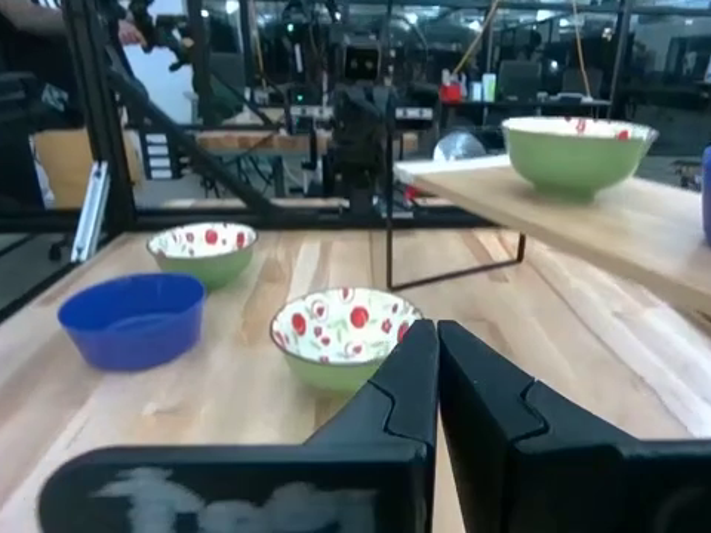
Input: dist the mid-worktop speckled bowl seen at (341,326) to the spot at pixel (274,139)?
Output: Roughly 1.432 metres in a straight line.
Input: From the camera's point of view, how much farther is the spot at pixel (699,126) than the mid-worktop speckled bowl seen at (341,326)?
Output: 3.254 metres.
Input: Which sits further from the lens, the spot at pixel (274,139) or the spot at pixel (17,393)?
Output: The farther one is the spot at pixel (274,139).
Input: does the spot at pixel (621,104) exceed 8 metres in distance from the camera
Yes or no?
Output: no
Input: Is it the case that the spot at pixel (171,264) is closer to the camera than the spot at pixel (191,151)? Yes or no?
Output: yes
